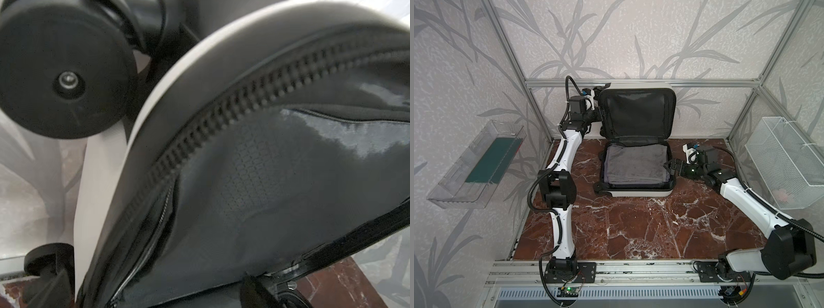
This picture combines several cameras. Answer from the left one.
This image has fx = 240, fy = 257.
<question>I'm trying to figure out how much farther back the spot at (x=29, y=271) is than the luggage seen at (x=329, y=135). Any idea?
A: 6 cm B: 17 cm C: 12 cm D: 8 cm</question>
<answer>D: 8 cm</answer>
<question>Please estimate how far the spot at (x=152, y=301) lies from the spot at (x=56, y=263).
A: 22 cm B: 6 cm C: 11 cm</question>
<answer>C: 11 cm</answer>
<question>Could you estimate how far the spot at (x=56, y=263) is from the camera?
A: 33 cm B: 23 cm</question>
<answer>B: 23 cm</answer>
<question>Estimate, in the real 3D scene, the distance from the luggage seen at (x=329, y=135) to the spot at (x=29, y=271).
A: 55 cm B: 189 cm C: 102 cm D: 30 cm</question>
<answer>D: 30 cm</answer>
